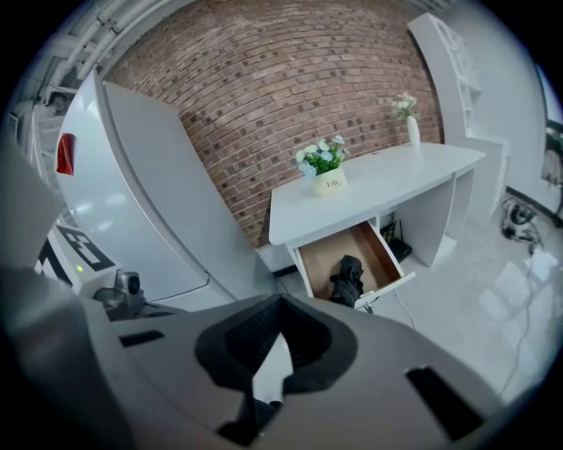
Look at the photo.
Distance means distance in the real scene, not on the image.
Q1. How far do you reckon point column 349, row 286 is from point column 237, row 298? No need to be exact.
A1. 472 mm

Q2. I need the actual distance from the drawer seen at column 327, row 254 to point column 296, row 151, not the on-screen one. No need to be exact.
A2. 641 mm

Q3. Checking: how far is the drawer seen at column 327, row 254 from my camera right now? No need to be exact.
A3. 528 mm

Q4. What's the extra depth of point column 203, row 236 beyond the umbrella seen at column 349, row 279? No need to be exact.
A4. 199 mm

Q5. How much is the distance from point column 203, row 236 to the umbrella seen at column 349, row 279? No need to be exact.
A5. 537 mm

Q6. Depth-wise, how much farther is point column 260, row 223 than point column 237, row 298? No need to be exact.
A6. 447 mm

